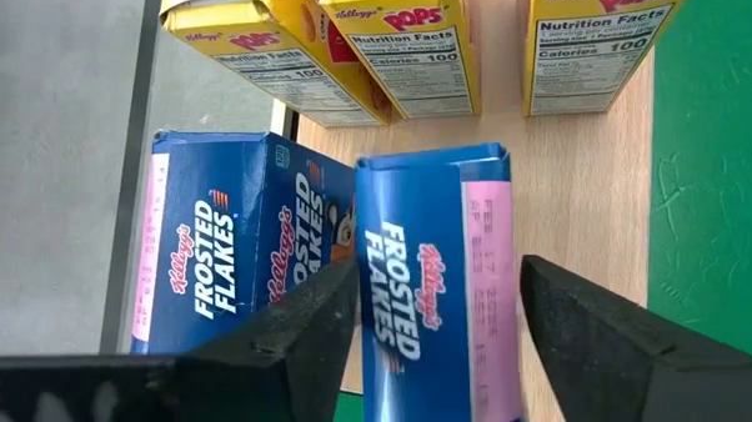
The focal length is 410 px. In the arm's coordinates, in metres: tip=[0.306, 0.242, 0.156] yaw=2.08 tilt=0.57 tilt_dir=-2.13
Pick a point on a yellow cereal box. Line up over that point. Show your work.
Yellow cereal box: at (397, 14)
Spot straight below the gripper: (440, 271)
Offset right in the image ≈ -0.010 m
Offset up in the image ≈ 0.076 m
Image right, in the arm's axes = (cos(yaw), sin(yaw)) = (cos(2.08), sin(2.08)) = (-0.487, 0.873)
Image up, in the arm's axes = (-sin(yaw), cos(yaw)) = (-0.873, -0.487)
Move = offset right · image right + offset up · image up = -0.010 · (-0.487, 0.873) + 0.076 · (-0.873, -0.487) = (-0.061, -0.046) m
Goal = tip + move = (0.306, 0.242) + (-0.061, -0.046) = (0.245, 0.196) m
Length of the move = √((-0.061)² + (-0.046)²) = 0.076 m
Lined up before the move (within 0.02 m)? 0.076 ≥ 0.02, so no
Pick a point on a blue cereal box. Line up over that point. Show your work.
Blue cereal box: at (251, 217)
Spot straight below the gripper: (440, 271)
Offset right in the image ≈ -0.051 m
Offset up in the image ≈ 0.015 m
Image right, in the arm's axes = (cos(yaw), sin(yaw)) = (cos(2.08), sin(2.08)) = (-0.487, 0.873)
Image up, in the arm's axes = (-sin(yaw), cos(yaw)) = (-0.873, -0.487)
Move = offset right · image right + offset up · image up = -0.051 · (-0.487, 0.873) + 0.015 · (-0.873, -0.487) = (0.012, -0.052) m
Goal = tip + move = (0.306, 0.242) + (0.012, -0.052) = (0.318, 0.190) m
Length of the move = √(0.012² + (-0.052)²) = 0.053 m
Lined up before the move (within 0.02 m)? 0.053 ≥ 0.02, so no
